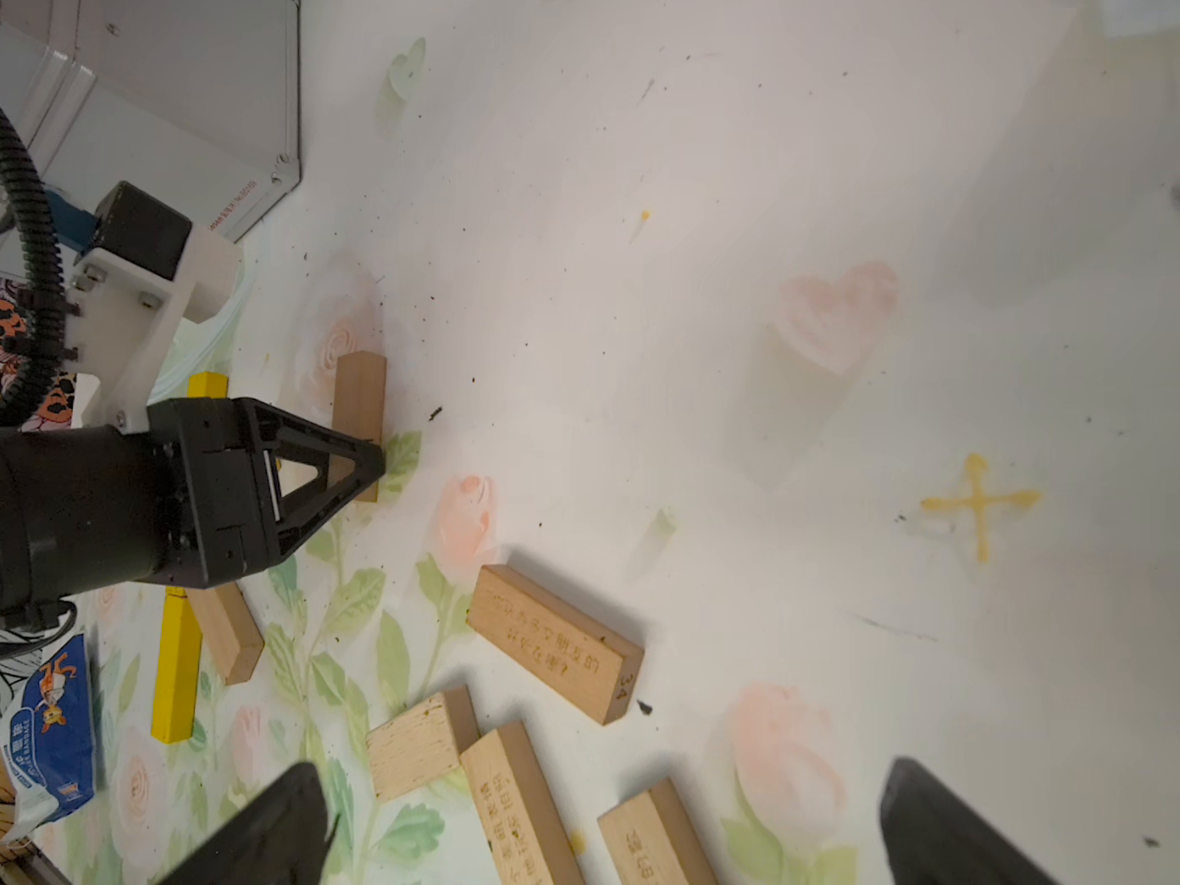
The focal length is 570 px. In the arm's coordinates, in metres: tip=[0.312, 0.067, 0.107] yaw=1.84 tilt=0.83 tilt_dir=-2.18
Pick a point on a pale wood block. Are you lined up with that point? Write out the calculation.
Pale wood block: pixel (534, 627)
Spot straight below the gripper: (794, 672)
Gap right in the picture ≈ -0.094 m
Gap up in the picture ≈ 0.007 m
Picture right, in the arm's axes = (cos(yaw), sin(yaw)) = (cos(1.84), sin(1.84)) = (-0.266, 0.964)
Picture up, in the arm's axes = (-sin(yaw), cos(yaw)) = (-0.964, -0.266)
Move = gap right · picture right + gap up · picture up = -0.094 · (-0.266, 0.964) + 0.007 · (-0.964, -0.266) = (0.018, -0.092) m
Target = tip + move = (0.312, 0.067) + (0.018, -0.092) = (0.330, -0.025) m
Distance to move = √(0.018² + (-0.092)²) = 0.094 m
Lined up (within 0.02 m)? 0.094 ≥ 0.02, so no
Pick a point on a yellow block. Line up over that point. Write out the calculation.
Yellow block: pixel (178, 640)
Spot straight below the gripper: (794, 672)
Gap right in the picture ≈ -0.423 m
Gap up in the picture ≈ -0.028 m, ignoring height (the point only appears above the landing spot because of the viewpoint)
Picture right, in the arm's axes = (cos(yaw), sin(yaw)) = (cos(1.84), sin(1.84)) = (-0.266, 0.964)
Picture up, in the arm's axes = (-sin(yaw), cos(yaw)) = (-0.964, -0.266)
Move = gap right · picture right + gap up · picture up = -0.423 · (-0.266, 0.964) + (-0.028) · (-0.964, -0.266) = (0.140, -0.400) m
Target = tip + move = (0.312, 0.067) + (0.140, -0.400) = (0.452, -0.333) m
Distance to move = √(0.140² + (-0.400)²) = 0.424 m
Lined up to begin with (within 0.02 m)? 0.424 ≥ 0.02, so no
